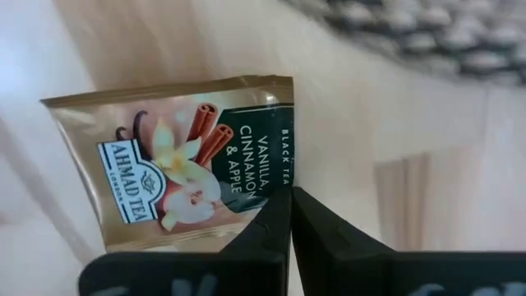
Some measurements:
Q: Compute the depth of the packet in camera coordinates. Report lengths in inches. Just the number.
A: 3.5
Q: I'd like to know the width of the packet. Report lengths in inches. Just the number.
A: 2.9
